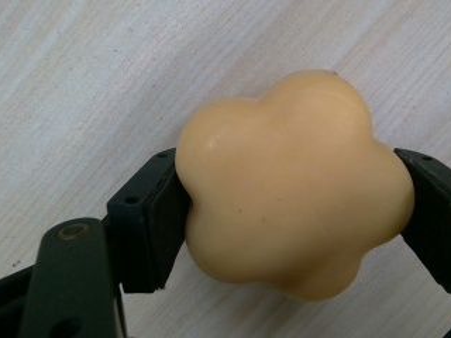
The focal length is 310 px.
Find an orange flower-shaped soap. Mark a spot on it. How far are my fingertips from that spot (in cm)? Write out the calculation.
Where the fingertips would meet: pixel (299, 186), depth ~ 11.2 cm
Orange flower-shaped soap: pixel (298, 185), depth ~ 7.2 cm
Forward = object depth - fingertip depth = 7.2 - 11.2 = -4.0 cm
Right of the fingertips ~ -0.4 cm
Down from the fingertips ~ -0.3 cm
Distance = sqrt(forward**2 + right**2 + down**2) = sqrt((-4.0)**2 + (-0.4)**2 + (-0.3)**2) = 4.0 cm
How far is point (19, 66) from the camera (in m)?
0.108
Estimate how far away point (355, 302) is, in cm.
12.0
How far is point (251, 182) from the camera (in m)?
0.073
